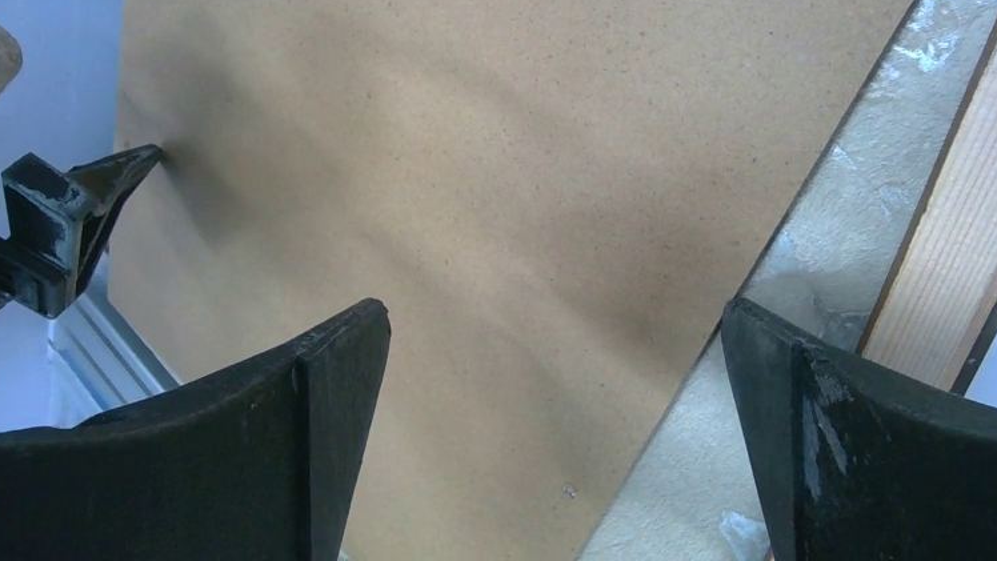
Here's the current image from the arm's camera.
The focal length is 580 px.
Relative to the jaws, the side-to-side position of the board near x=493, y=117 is 2 centimetres left.
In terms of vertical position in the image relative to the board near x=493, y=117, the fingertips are further down.
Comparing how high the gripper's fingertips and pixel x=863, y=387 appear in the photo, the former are higher.
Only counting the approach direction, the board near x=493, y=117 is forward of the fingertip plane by 6 centimetres.
